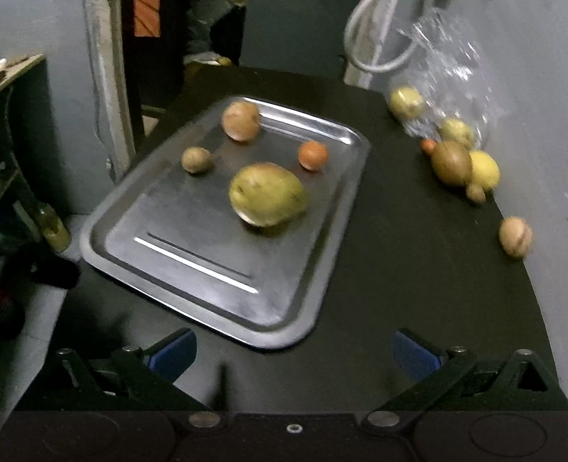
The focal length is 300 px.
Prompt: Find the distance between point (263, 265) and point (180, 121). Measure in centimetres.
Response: 23.2 cm.

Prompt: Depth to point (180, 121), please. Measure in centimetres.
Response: 35.2 cm.

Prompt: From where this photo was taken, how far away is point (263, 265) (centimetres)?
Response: 23.6 cm.

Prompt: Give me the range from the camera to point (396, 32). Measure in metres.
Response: 0.618 m.

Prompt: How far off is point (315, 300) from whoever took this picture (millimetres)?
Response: 209 mm.

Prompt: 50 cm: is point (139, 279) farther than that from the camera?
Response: No.

